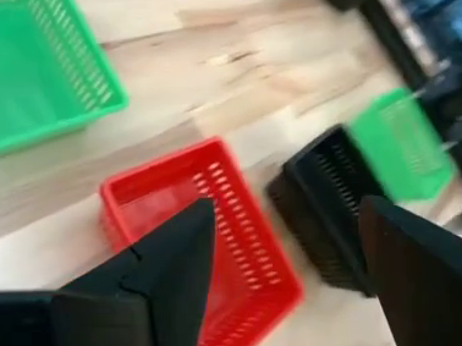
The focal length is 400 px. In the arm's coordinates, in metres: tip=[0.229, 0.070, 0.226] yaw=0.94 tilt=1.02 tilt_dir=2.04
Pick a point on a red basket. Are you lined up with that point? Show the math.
Red basket: at (256, 286)
Where the gripper would land if it went straight down: (63, 306)
Error right in the picture ≈ 0.158 m
Error up in the picture ≈ 0.028 m
Picture right, in the arm's axes = (cos(yaw), sin(yaw)) = (cos(0.94), sin(0.94)) = (0.590, 0.808)
Picture up, in the arm's axes = (-sin(yaw), cos(yaw)) = (-0.808, 0.590)
Move = error right * picture right + error up * picture up = 0.158 * (0.590, 0.808) + 0.028 * (-0.808, 0.590) = (0.071, 0.144) m
New position = tip + move = (0.229, 0.070) + (0.071, 0.144) = (0.300, 0.214) m
Distance to move = sqrt(0.071^2 + 0.144^2) = 0.161 m
Lined up (within 0.02 m)? 0.161 >= 0.02, so no
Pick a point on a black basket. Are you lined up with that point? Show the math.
Black basket: at (322, 185)
Where the gripper would land if it went straight down: (63, 306)
Error right in the picture ≈ 0.258 m
Error up in the picture ≈ 0.155 m
Picture right, in the arm's axes = (cos(yaw), sin(yaw)) = (cos(0.94), sin(0.94)) = (0.590, 0.808)
Picture up, in the arm's axes = (-sin(yaw), cos(yaw)) = (-0.808, 0.590)
Move = error right * picture right + error up * picture up = 0.258 * (0.590, 0.808) + 0.155 * (-0.808, 0.590) = (0.027, 0.300) m
New position = tip + move = (0.229, 0.070) + (0.027, 0.300) = (0.256, 0.370) m
Distance to move = sqrt(0.027^2 + 0.300^2) = 0.301 m
Lined up (within 0.02 m)? 0.301 >= 0.02, so no
